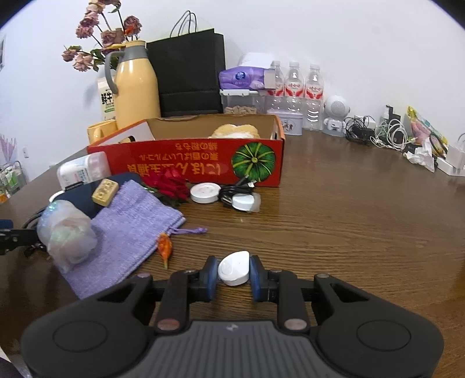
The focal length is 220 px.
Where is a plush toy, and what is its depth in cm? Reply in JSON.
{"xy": [244, 131], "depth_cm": 37.1}
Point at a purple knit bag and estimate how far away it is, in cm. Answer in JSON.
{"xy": [128, 228], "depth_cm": 21.4}
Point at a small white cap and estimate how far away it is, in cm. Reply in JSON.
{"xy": [205, 192], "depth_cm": 27.9}
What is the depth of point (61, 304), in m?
0.138
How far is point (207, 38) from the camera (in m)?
0.479
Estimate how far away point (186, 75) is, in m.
0.562
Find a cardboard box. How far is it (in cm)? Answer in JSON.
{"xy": [181, 144], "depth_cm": 28.3}
